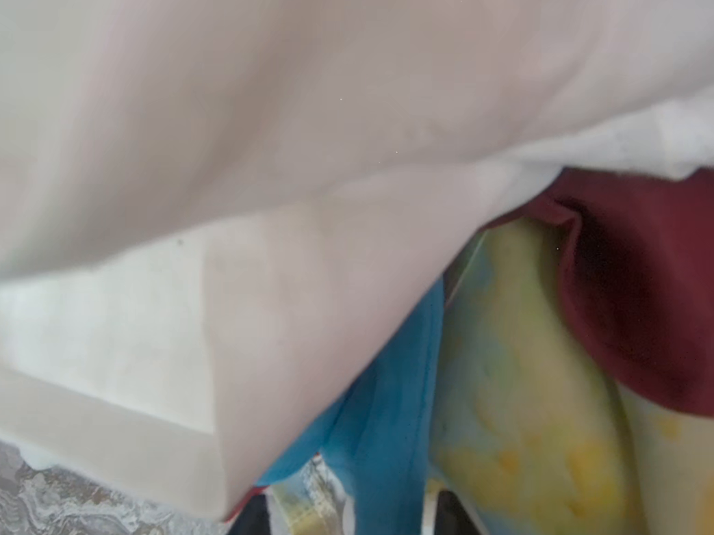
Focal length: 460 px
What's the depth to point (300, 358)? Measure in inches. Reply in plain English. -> Relative to the camera, point (300, 358) sits at a depth of 2.7 inches.
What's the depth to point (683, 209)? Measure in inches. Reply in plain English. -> Relative to the camera, point (683, 209) sits at a depth of 3.3 inches.
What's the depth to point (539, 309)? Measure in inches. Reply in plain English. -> Relative to the camera, point (539, 309) sits at a depth of 4.3 inches.
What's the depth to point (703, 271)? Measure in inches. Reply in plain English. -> Relative to the camera, point (703, 271) sits at a depth of 3.2 inches.
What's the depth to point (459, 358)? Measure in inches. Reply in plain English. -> Relative to the camera, point (459, 358) sits at a depth of 4.6 inches.
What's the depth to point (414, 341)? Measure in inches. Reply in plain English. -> Relative to the camera, point (414, 341) sits at a depth of 4.1 inches.
